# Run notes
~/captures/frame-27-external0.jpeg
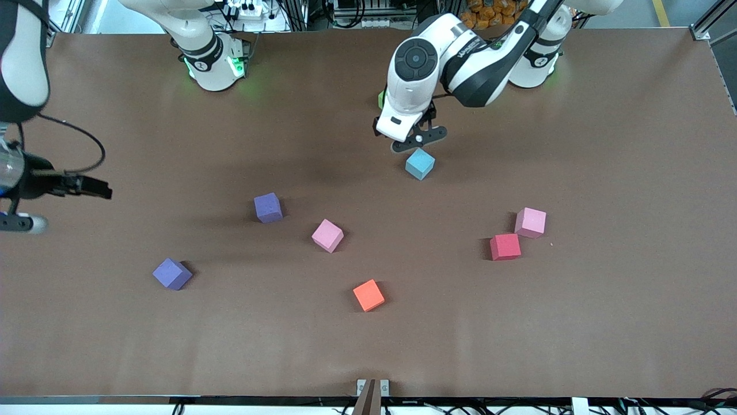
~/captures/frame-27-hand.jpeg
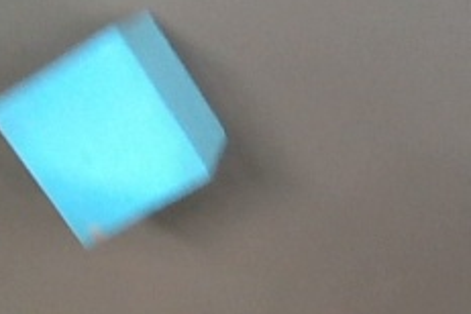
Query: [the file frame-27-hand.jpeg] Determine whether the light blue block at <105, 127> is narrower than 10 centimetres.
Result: yes
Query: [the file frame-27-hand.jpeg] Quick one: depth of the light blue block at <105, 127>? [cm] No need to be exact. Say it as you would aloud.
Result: twenty-eight centimetres
